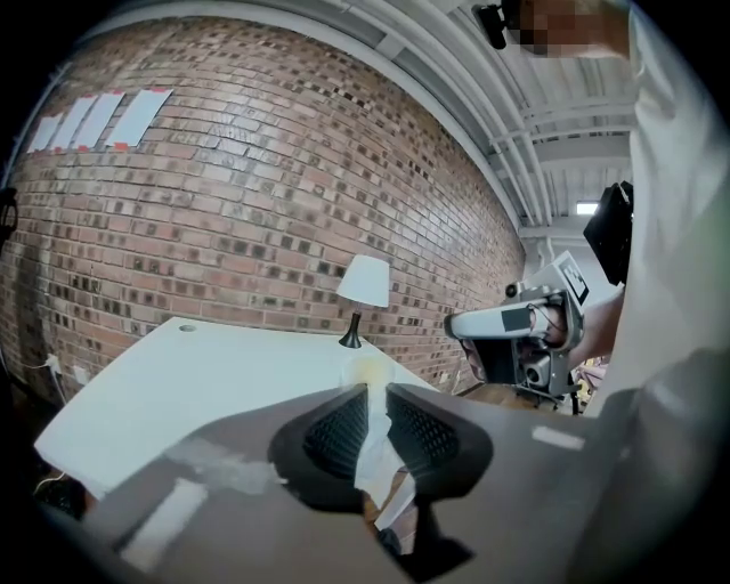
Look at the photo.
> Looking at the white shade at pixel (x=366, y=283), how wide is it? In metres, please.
Approximately 0.164 metres.
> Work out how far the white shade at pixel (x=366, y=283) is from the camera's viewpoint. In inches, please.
Approximately 24.4 inches.
